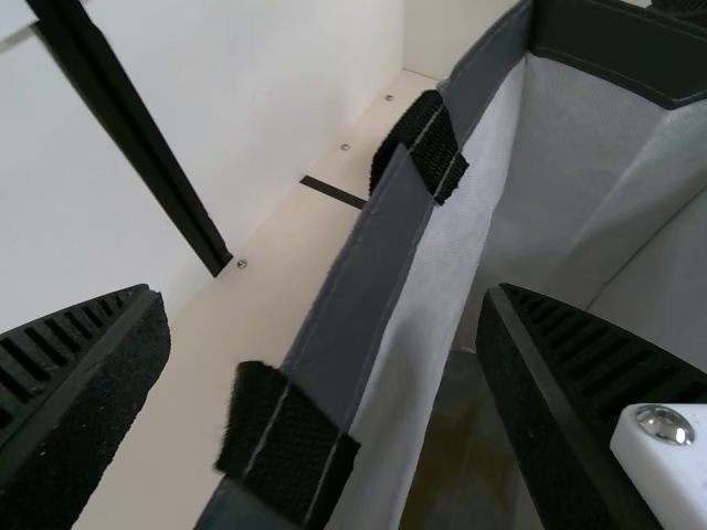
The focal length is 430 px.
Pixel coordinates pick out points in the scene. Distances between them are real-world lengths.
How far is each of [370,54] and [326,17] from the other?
0.148m

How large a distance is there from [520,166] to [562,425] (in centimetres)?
20.0

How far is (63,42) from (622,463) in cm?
40.4

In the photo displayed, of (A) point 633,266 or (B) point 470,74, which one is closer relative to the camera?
(B) point 470,74

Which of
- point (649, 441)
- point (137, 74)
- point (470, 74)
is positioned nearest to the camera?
point (649, 441)

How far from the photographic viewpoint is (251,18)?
45.1 cm

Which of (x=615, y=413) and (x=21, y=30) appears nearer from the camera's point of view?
(x=615, y=413)

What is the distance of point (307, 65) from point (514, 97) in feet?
1.374

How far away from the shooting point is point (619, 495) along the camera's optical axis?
0.060m

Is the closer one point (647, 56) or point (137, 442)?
point (647, 56)

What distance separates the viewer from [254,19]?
45.4 cm

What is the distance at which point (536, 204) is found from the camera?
0.849ft

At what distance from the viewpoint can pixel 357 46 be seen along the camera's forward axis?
0.642 meters

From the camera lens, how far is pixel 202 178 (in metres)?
0.491

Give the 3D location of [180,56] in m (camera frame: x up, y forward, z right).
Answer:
(0.188, 0.400, -0.162)

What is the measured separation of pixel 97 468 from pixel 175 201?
0.426 metres

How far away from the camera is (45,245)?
1.200 ft

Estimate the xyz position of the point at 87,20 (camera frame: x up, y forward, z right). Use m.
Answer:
(0.178, 0.320, -0.199)

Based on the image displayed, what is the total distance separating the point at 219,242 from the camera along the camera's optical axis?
1.854 ft

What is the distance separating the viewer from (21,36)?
293 mm

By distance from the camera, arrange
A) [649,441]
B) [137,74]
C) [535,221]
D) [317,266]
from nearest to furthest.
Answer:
[649,441] → [535,221] → [137,74] → [317,266]

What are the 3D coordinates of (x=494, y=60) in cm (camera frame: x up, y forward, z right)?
(8.2, 17.8, 5.9)

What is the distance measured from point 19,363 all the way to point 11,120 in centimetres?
31.4
